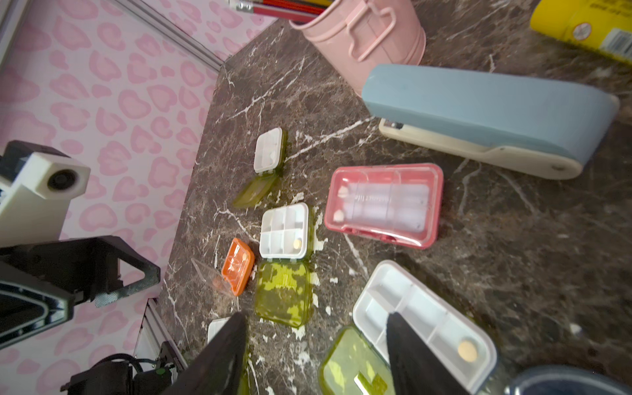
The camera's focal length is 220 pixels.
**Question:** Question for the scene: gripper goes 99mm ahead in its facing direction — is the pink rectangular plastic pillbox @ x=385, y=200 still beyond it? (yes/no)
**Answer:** Yes

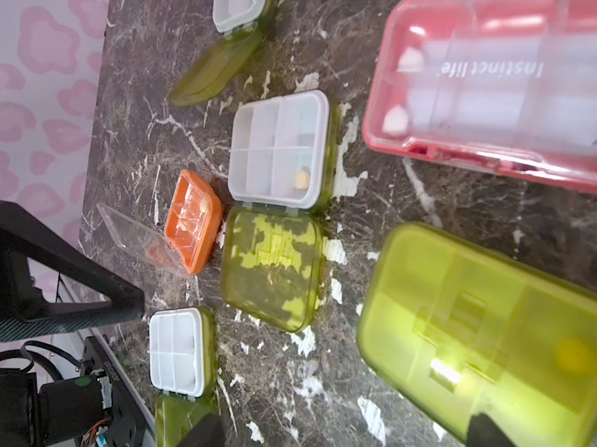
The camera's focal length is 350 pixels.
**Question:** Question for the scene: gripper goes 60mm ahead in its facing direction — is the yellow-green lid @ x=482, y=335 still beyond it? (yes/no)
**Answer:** No

